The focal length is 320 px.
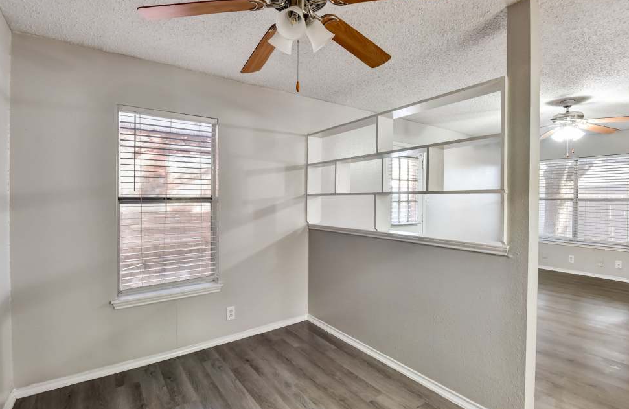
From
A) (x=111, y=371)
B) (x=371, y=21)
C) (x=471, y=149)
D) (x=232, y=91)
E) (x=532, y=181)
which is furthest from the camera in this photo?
(x=471, y=149)

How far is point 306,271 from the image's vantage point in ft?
11.5

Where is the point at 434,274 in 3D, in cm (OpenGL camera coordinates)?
(84, -49, -223)

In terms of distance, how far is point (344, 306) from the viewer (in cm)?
303

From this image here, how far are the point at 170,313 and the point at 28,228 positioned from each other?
45.7 inches

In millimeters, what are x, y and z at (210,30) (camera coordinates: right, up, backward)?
(-695, 1158, -2126)

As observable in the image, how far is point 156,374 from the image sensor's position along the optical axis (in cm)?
242

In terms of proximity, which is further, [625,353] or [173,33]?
[625,353]

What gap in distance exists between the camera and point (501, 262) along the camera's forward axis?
1.84m

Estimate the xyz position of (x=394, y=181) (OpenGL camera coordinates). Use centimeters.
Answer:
(117, 34, -461)

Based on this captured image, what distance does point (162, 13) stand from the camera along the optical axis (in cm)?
133

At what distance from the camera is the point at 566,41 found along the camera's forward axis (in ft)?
7.27

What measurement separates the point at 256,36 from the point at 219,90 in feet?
2.74

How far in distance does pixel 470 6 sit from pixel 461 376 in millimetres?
2284

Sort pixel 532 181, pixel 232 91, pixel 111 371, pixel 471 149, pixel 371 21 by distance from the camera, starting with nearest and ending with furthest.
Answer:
pixel 532 181 < pixel 371 21 < pixel 111 371 < pixel 232 91 < pixel 471 149

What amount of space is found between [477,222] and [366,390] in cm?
407

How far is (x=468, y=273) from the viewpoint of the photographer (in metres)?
2.01

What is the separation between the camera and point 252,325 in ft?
10.2

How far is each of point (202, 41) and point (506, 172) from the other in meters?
2.17

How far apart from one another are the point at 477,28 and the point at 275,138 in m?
1.91

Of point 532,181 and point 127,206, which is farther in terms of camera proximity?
point 127,206

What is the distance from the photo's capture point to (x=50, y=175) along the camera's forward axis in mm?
2230

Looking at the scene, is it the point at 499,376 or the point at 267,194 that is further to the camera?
the point at 267,194
